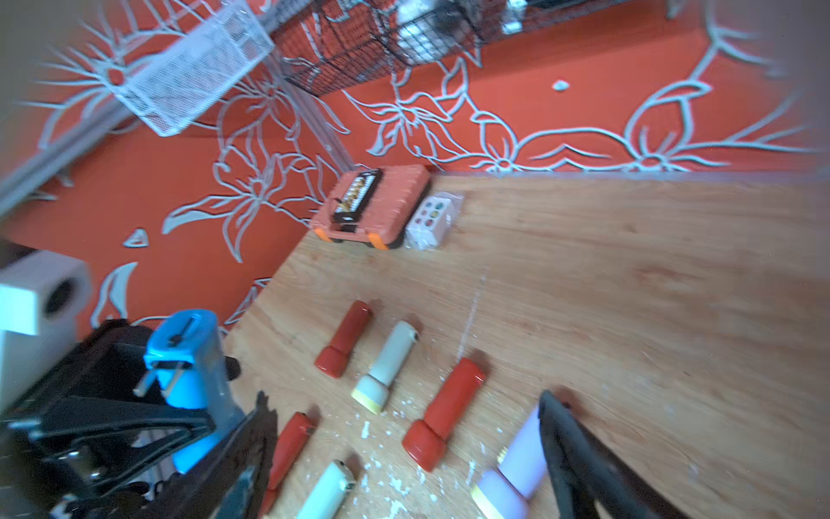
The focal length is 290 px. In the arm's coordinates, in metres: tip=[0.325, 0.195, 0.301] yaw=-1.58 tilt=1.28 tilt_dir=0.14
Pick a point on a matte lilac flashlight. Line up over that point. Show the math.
Matte lilac flashlight: at (505, 487)
Spot straight below the gripper: (541, 516)
Offset right in the image ≈ -0.021 m
Offset up in the image ≈ 0.016 m
Image right, in the arm's axes = (cos(yaw), sin(yaw)) = (cos(-1.58), sin(-1.58)) = (-0.009, -1.000)
Image up, in the arm's axes = (-sin(yaw), cos(yaw)) = (1.000, -0.009)
Move = offset right × image right + offset up × image up = -0.021 × (-0.009, -1.000) + 0.016 × (1.000, -0.009) = (0.016, 0.021) m
New position = tip + move = (0.325, 0.195) + (0.016, 0.021) = (0.341, 0.216) m
Length of the move = √(0.016² + 0.021²) = 0.026 m
Lined up already (within 0.02 m)? 0.026 ≥ 0.02, so no
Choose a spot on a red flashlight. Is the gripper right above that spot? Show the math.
Red flashlight: at (428, 435)
Spot straight below the gripper: (541, 516)
Offset right in the image ≈ -0.098 m
Offset up in the image ≈ 0.065 m
Image right, in the arm's axes = (cos(yaw), sin(yaw)) = (cos(-1.58), sin(-1.58)) = (-0.009, -1.000)
Image up, in the arm's axes = (-sin(yaw), cos(yaw)) = (1.000, -0.009)
Move = offset right × image right + offset up × image up = -0.098 × (-0.009, -1.000) + 0.065 × (1.000, -0.009) = (0.066, 0.097) m
New position = tip + move = (0.325, 0.195) + (0.066, 0.097) = (0.391, 0.292) m
Length of the move = √(0.066² + 0.097²) = 0.117 m
Lined up (within 0.02 m)? 0.117 ≥ 0.02, so no
